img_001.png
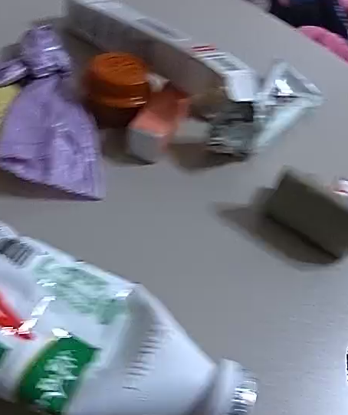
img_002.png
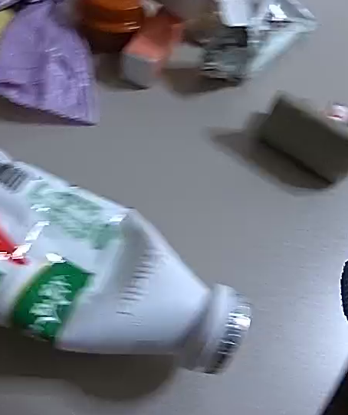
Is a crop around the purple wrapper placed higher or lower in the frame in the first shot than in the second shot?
lower
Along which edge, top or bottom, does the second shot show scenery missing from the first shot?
bottom
